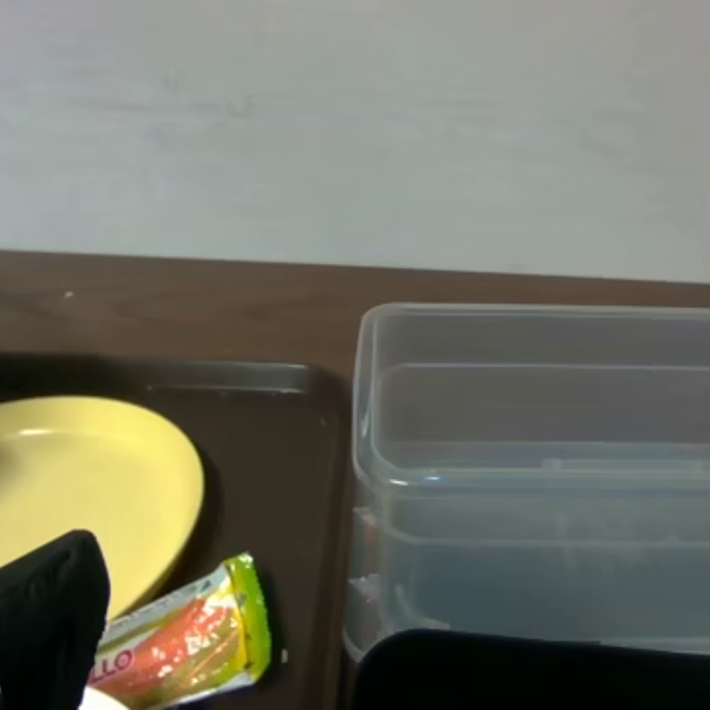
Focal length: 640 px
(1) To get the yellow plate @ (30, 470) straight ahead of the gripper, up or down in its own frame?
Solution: It's down in the gripper's frame.
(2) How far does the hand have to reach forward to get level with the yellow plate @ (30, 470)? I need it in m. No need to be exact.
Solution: About 0.22 m.
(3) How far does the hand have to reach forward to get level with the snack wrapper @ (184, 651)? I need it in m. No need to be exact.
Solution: About 0.11 m.
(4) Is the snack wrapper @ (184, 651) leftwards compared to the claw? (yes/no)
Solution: Yes
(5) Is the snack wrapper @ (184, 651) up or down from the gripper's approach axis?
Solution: Move down.
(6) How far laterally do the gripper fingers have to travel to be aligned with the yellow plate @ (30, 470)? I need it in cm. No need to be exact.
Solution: About 21 cm left.
